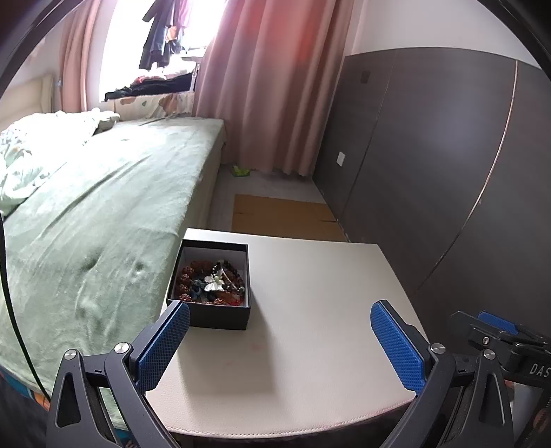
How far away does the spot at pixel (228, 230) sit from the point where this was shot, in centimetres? roughly 113.0 centimetres
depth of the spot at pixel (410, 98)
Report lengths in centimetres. roughly 72.0 centimetres
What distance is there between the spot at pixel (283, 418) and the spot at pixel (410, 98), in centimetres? roughly 114.1 centimetres
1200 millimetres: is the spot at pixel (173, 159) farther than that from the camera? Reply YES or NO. NO
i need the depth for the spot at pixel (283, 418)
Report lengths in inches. roughly 6.7 inches
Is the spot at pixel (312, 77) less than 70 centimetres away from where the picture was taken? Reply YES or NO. NO
